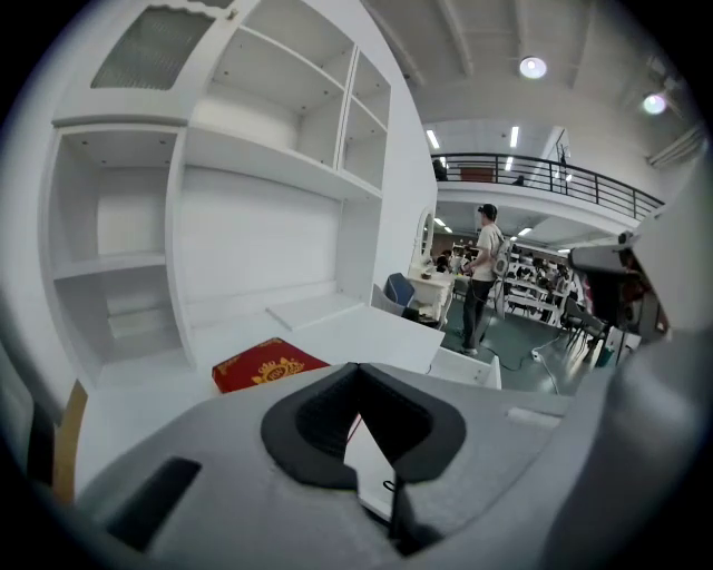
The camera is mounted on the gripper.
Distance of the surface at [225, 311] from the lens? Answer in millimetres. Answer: Close to 507 mm.
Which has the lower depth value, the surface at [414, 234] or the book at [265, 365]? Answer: Should be the book at [265, 365].
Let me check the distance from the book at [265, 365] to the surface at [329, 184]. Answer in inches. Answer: Just about 24.1 in.
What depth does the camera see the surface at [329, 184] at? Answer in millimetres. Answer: About 576 mm.
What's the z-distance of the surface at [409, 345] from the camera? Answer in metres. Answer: Approximately 0.528 m.
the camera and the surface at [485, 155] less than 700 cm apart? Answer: Yes
